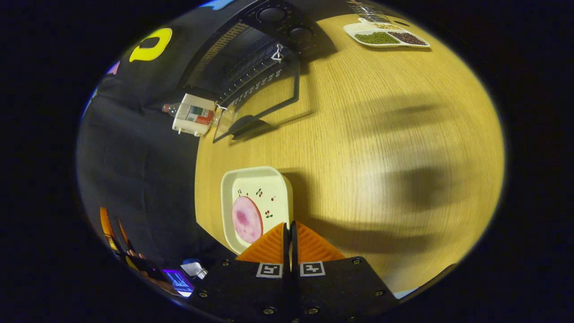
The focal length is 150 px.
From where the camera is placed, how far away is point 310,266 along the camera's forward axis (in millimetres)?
62

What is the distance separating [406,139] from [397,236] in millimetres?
111

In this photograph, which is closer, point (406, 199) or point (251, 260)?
point (251, 260)

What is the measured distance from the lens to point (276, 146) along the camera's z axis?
232 millimetres

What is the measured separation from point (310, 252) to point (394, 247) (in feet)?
0.32

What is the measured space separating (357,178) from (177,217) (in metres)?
0.99

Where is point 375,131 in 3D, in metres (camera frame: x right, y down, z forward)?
(0.095, -0.041, 0.132)

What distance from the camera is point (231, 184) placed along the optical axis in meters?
0.24

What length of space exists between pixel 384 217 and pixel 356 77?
20.2 cm

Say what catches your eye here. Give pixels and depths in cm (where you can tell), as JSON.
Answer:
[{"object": "white toaster", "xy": [195, 101], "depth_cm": 42.7}, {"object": "bottle", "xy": [169, 107]}, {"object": "black electric oven", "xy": [251, 58]}, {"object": "white plate", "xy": [269, 190]}]

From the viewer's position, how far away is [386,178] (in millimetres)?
118

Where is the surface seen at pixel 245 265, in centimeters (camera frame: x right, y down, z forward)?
(-2.5, 6.6, 6.1)

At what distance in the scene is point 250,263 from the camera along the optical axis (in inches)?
2.50

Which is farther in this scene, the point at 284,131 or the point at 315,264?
the point at 284,131

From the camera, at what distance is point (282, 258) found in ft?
0.26

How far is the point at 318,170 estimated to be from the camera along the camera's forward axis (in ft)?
0.57

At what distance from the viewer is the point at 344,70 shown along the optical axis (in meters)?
0.16
